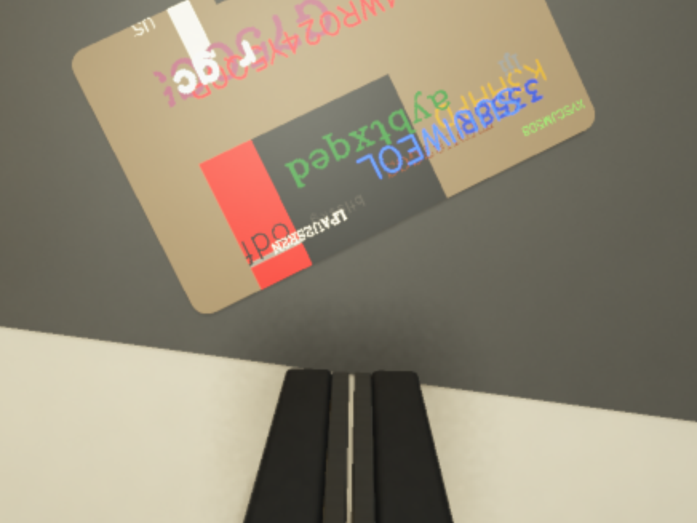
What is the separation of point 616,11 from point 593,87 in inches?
0.60

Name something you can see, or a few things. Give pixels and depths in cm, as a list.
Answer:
- card [334,90]: 10.9 cm

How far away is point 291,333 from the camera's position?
0.367 feet

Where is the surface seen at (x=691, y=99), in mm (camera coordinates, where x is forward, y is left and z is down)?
(115, -68, -32)

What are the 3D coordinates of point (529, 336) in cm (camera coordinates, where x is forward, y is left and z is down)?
(11.5, -3.6, 1.5)

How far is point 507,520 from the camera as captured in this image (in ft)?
0.386

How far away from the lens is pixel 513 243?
114 millimetres

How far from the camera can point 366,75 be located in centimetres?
10.9

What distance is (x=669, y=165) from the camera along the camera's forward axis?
0.115 meters

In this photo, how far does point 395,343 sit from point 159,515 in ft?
0.184

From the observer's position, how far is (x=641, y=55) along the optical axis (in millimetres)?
114

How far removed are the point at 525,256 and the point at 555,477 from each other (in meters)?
0.045

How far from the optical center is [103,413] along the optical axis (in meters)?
0.111

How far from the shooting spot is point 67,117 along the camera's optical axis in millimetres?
107
